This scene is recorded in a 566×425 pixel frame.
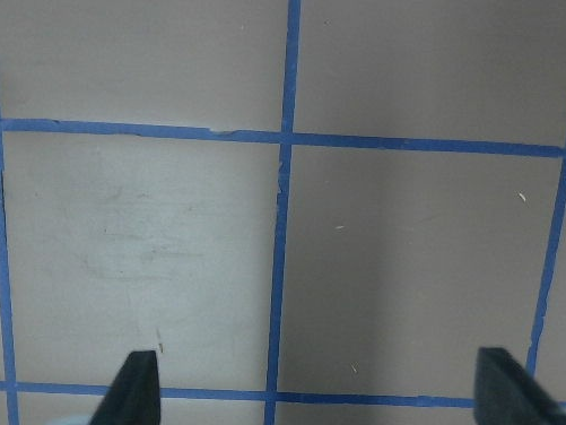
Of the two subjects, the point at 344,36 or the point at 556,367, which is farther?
the point at 556,367

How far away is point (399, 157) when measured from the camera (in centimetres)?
44.9

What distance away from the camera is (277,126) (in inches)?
17.37

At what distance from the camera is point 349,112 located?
440 millimetres

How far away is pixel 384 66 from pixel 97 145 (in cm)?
24.4

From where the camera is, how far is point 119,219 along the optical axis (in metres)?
0.45

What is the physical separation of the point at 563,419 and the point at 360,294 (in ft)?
1.20

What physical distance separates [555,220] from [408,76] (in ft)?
0.60

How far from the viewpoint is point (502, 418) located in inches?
4.94

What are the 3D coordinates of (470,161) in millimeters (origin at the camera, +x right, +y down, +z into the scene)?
(159, -43, 451)

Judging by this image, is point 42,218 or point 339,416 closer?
point 42,218

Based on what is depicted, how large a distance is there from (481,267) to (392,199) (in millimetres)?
103

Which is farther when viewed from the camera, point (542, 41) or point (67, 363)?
point (67, 363)

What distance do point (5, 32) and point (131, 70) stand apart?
10.3 centimetres

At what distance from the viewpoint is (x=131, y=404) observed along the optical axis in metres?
0.12

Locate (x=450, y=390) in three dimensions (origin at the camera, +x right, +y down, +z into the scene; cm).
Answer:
(15.8, 16.8, 49.3)

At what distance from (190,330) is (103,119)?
198mm

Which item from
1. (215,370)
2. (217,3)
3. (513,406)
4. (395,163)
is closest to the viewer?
(513,406)

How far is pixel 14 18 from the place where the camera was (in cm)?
41.9

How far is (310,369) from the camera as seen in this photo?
1.592 ft

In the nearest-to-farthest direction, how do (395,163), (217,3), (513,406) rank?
1. (513,406)
2. (217,3)
3. (395,163)

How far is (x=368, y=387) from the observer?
49.0cm

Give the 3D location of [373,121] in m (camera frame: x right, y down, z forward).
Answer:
(0.075, -0.075, 0.442)
